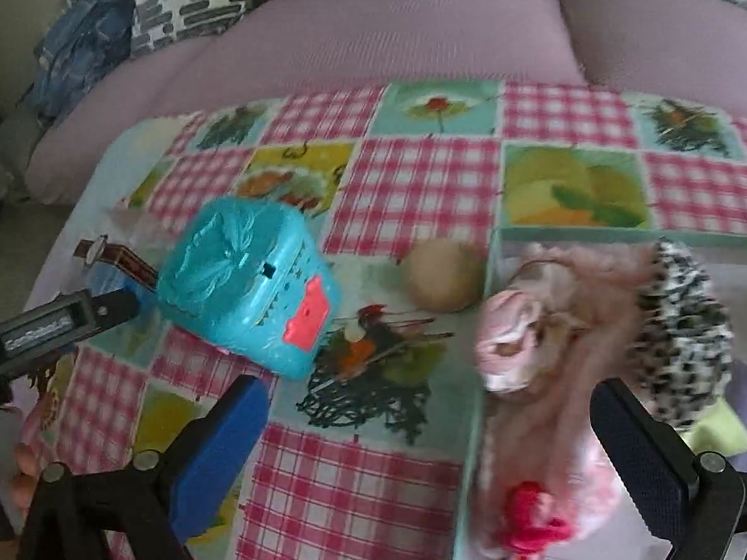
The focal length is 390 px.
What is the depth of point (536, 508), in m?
0.135
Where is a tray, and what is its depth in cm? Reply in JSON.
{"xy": [640, 238], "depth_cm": 20.9}
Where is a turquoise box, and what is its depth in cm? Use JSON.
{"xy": [246, 284], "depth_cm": 16.5}
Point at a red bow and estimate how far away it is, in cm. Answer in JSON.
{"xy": [532, 520], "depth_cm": 13.2}
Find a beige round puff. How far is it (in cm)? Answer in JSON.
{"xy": [442, 274], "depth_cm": 23.3}
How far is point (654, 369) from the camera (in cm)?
12.9
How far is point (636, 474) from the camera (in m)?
0.072
